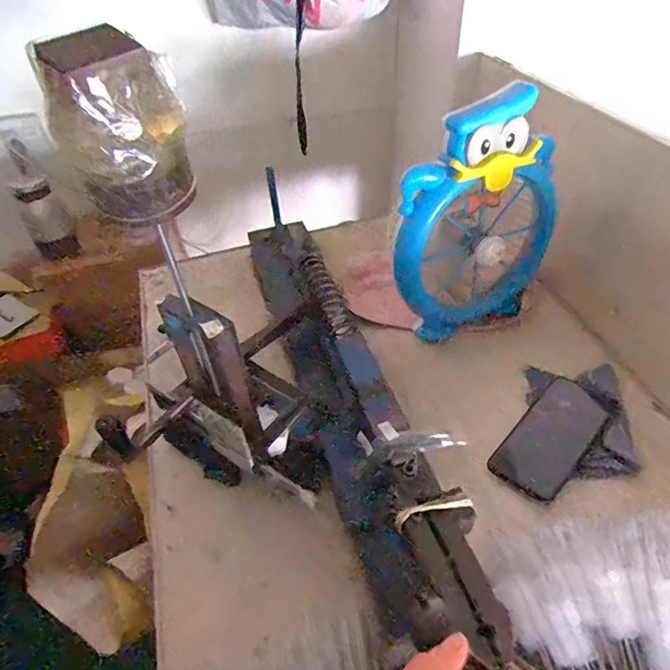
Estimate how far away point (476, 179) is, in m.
0.597
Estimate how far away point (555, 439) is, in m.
0.563
